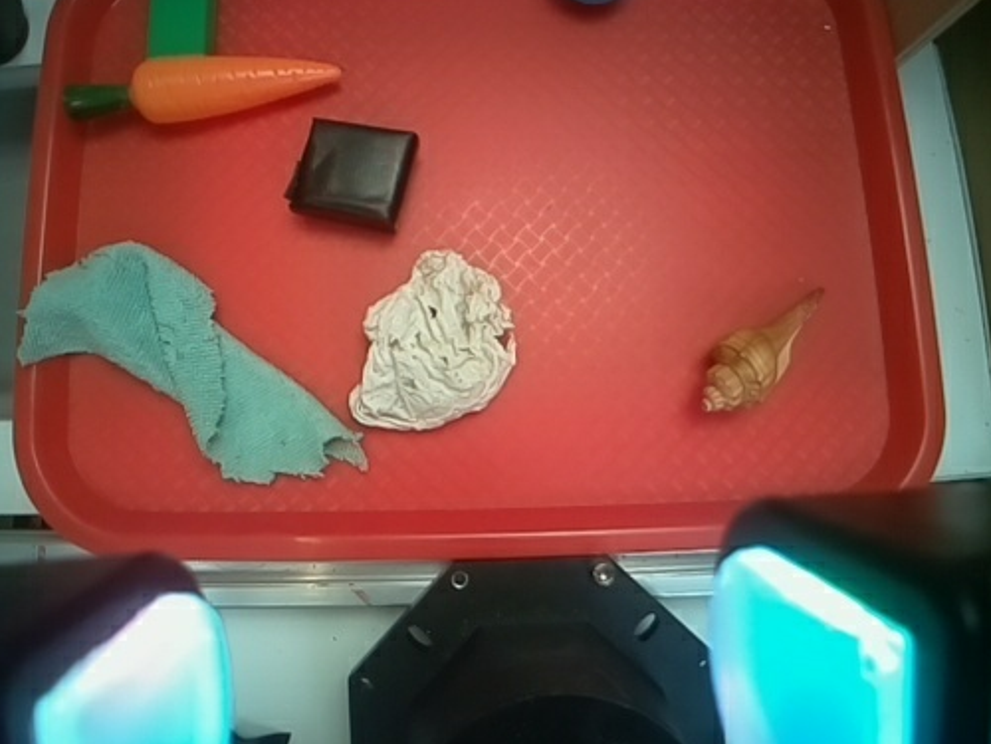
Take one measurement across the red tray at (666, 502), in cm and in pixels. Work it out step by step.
Physical size ≈ 40.2 cm
Edges: (26, 245), (918, 223)
Apparent size = √((918 - 26)² + (245 - 223)²) = 892 px
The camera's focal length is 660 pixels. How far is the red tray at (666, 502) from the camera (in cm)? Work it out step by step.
Distance = focal length · physical size / apparent size = 660 · 40.2 / 892 = 29.7 cm
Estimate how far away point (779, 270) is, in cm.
30.0
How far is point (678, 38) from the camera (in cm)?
31.4
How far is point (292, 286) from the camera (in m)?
0.295
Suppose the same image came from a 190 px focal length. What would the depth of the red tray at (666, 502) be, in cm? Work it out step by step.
Distance = focal length · physical size / apparent size = 190 · 40.2 / 892 = 8.6 cm
